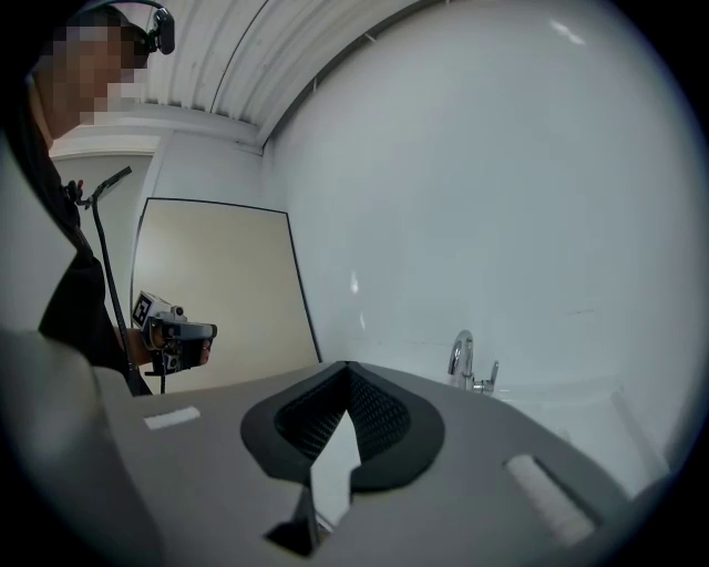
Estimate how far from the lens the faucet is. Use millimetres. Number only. 390
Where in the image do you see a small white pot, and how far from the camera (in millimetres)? No small white pot visible.
